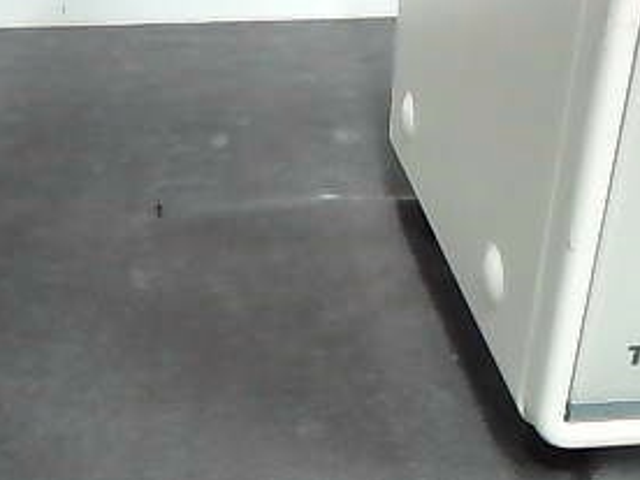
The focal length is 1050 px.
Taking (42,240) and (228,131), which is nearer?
(42,240)

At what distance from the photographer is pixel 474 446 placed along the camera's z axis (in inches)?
12.89

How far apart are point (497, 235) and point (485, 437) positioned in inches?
2.64

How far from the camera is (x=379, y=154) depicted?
527mm

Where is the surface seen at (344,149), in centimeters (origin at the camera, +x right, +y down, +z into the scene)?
(1.2, -4.5, 53.2)

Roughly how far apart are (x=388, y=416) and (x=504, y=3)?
131mm

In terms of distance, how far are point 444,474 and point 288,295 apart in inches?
4.54

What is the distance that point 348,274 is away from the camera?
42.0 centimetres

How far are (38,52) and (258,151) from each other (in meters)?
0.209

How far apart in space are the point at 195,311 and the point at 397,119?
0.119 meters

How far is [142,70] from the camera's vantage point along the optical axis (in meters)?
0.630

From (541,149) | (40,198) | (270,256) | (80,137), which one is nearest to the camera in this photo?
(541,149)

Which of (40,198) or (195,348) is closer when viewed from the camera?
(195,348)

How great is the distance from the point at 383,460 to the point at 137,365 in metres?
0.096

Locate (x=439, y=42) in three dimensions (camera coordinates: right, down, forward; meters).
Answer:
(0.040, -0.066, 0.368)

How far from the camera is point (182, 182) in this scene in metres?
0.496

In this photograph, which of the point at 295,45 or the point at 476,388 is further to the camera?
the point at 295,45

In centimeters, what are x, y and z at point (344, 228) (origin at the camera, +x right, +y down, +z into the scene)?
(1.0, -0.5, 45.7)

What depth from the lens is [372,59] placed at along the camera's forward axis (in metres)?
0.650

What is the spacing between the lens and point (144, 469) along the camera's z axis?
1.026ft

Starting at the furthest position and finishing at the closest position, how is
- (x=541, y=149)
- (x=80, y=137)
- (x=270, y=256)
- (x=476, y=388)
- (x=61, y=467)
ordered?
(x=80, y=137) > (x=270, y=256) > (x=476, y=388) > (x=61, y=467) > (x=541, y=149)

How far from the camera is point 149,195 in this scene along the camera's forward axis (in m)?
0.483

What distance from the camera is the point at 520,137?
0.286m
